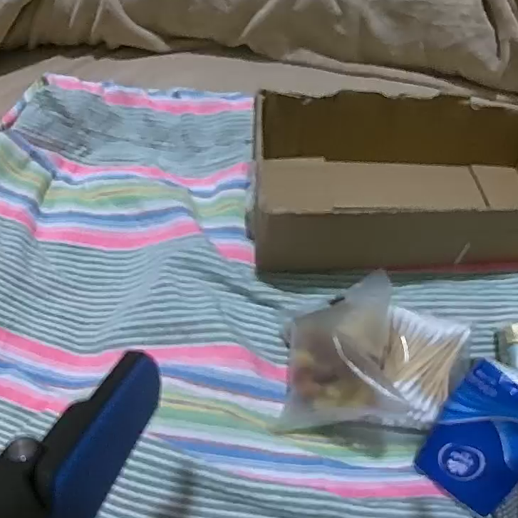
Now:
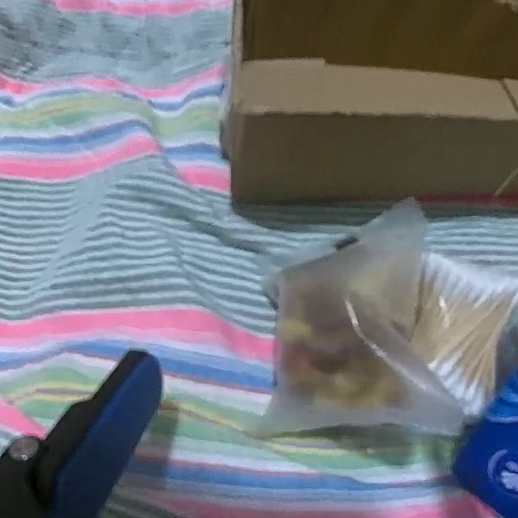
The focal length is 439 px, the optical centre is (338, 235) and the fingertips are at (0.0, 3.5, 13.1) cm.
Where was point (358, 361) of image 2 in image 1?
[344, 377]
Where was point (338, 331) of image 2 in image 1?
[330, 358]
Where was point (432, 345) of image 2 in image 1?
[397, 371]
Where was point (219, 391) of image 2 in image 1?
[250, 401]
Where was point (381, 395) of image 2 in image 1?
[360, 400]
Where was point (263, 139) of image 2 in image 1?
[280, 229]
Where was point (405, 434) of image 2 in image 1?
[379, 436]
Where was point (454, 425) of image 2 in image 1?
[414, 426]
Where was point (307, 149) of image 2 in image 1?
[310, 236]
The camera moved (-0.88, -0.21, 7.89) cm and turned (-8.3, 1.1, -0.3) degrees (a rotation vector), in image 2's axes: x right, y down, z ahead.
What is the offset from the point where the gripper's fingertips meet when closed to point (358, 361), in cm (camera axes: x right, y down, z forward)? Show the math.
Match in image 1: (344, 377)
Lens distortion: too large to triangulate
Depth ≈ 14.8 cm
Right of the camera ≈ 0.7 cm
Down from the camera ≈ 4.4 cm
Offset = (right, down, depth) − fingertips = (0.7, 4.4, 14.8) − (0.0, 3.5, 13.1) = (0.7, 0.9, 1.7) cm
Would the fingertips close on that exact spot? maybe
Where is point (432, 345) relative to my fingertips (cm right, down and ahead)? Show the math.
Match in image 1: (397, 371)
Lens distortion: small
Corrected for the turn = (397, 371) rotated by (8.3, -1.1, 0.3) degrees = (386, 304)
Shift in x = 386 − 432 = -46 px
Pixels from centre = 386 − 338 = 48 px
Depth = (focal length × move right − pixels from centre × move ahead) / shift = (439 × (-0.88) − 48 × 7.89) / (-46) = (-386.32 − 378.72) / (-46) = -765.04 / (-46) = 16.6 cm
Right of the camera ≈ 3.7 cm
Down from the camera ≈ 4.3 cm
Offset = (right, down, depth) − fingertips = (3.7, 4.3, 16.6) − (0.0, 3.5, 13.1) = (3.7, 0.8, 3.5) cm
Would the fingertips close on that exact spot? no
